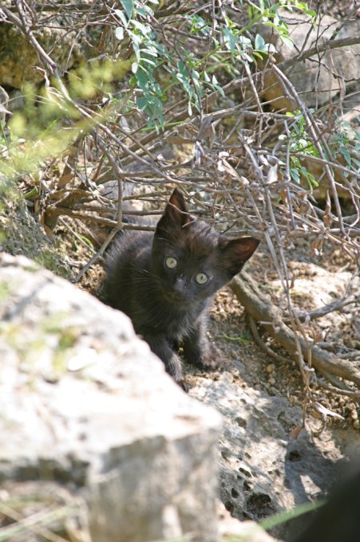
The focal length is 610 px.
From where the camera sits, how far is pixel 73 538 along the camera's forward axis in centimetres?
150

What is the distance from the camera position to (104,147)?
10.7 feet

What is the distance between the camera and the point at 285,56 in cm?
555

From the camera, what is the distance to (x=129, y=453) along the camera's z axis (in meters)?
1.51

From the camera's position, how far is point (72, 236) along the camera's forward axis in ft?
14.9

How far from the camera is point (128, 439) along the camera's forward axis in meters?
1.51

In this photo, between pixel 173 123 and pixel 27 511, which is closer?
pixel 27 511

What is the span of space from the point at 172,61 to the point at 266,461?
2.45m

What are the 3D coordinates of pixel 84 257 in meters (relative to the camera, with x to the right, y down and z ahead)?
(-0.71, -0.10, 4.56)

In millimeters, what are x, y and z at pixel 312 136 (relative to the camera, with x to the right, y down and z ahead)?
(682, -692, 3152)

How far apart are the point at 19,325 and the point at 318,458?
2.76 metres

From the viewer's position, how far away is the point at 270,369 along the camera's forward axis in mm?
4496

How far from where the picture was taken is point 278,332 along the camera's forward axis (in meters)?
4.41

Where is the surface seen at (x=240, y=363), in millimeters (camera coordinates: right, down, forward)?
(448, 687, 4523)

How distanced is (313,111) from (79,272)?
1.76 metres

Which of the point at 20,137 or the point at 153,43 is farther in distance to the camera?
the point at 20,137

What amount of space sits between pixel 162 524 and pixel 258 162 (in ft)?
6.45

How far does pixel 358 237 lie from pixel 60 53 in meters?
2.76

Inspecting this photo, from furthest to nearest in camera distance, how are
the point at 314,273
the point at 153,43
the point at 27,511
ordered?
1. the point at 314,273
2. the point at 153,43
3. the point at 27,511

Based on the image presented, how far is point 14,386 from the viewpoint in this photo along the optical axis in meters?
1.65

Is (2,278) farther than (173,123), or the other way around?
(173,123)

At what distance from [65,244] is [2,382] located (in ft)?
9.43

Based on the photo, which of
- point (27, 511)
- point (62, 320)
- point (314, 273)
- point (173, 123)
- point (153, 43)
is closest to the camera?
point (27, 511)
